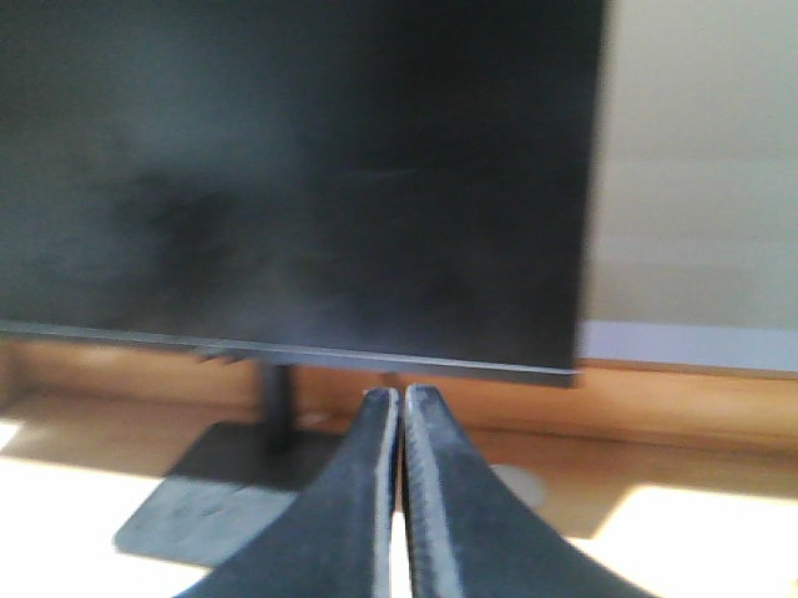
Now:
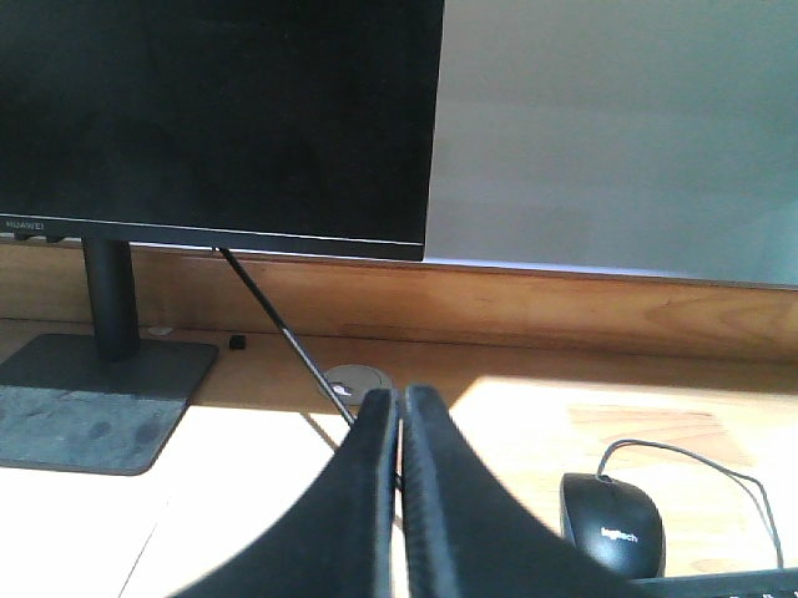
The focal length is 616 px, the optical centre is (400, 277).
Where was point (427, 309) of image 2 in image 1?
[575, 404]
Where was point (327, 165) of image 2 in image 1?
[478, 295]
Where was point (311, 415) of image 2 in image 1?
hidden
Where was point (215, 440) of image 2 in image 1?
hidden
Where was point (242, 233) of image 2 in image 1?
[398, 361]
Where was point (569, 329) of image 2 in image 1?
[736, 430]
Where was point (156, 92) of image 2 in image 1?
[321, 234]
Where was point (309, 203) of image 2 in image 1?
[461, 331]
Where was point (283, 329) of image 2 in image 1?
hidden
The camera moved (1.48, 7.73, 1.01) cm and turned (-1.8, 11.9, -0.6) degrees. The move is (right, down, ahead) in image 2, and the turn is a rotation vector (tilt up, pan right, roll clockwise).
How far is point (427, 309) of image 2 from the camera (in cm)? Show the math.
Same point in image 1: (575, 404)
Lens distortion: small
With the camera's turn undone = (575, 404) rotated by (1.8, -11.9, 0.6) degrees = (441, 381)
Shift in y = 381 - 309 = 72 px
Pixels from centre = 381 - 277 = 104 px
Depth = (focal length * move down - pixels from centre * move ahead) / shift = (616 * 7.73 - 104 * 1.01) / 72 = (4761.68 - 105.04) / 72 = 4656.64 / 72 = 64.7 cm
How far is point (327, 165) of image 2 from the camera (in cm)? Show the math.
Same point in image 1: (478, 295)
Lens distortion: small
With the camera's turn undone = (478, 295) rotated by (1.8, -11.9, 0.6) degrees = (349, 276)
Shift in y = 276 - 165 = 111 px
Pixels from centre = 276 - 277 = -1 px
Depth = (focal length * move down - pixels from centre * move ahead) / shift = (616 * 7.73 - (-1) * 1.01) / 111 = (4761.68 - (-1.01)) / 111 = 4762.69 / 111 = 42.9 cm
